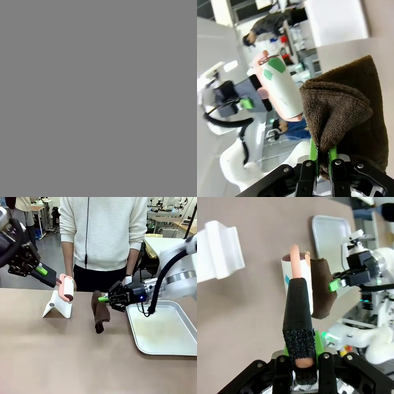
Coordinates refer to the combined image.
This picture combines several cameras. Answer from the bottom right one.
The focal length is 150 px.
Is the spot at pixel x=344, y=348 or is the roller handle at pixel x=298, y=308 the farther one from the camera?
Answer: The spot at pixel x=344, y=348.
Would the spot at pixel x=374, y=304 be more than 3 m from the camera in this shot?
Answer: No.
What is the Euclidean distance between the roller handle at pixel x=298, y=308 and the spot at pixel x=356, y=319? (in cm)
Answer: About 240.9 cm apart.
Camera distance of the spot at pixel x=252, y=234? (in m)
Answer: The spot at pixel x=252, y=234 sits about 0.374 m away.
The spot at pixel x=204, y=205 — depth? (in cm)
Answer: 26.6 cm.
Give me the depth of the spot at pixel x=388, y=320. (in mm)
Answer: The spot at pixel x=388, y=320 sits about 2361 mm away.
